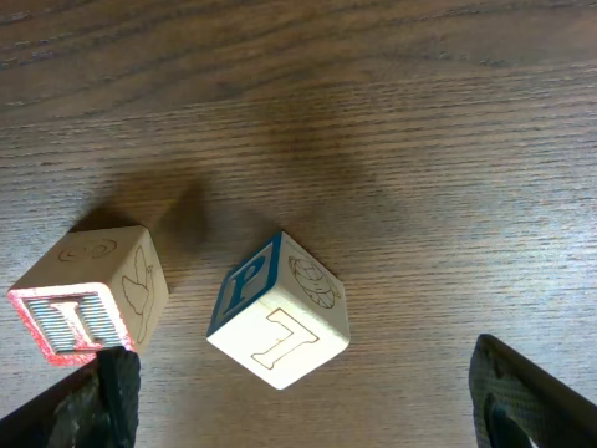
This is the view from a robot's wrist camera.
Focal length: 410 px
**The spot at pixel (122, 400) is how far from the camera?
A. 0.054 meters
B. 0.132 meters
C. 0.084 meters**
C.

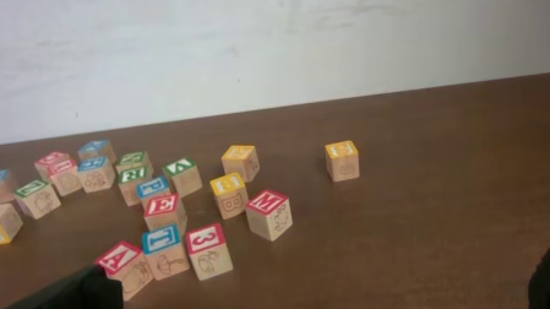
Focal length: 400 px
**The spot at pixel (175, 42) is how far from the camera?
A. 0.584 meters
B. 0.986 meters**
A.

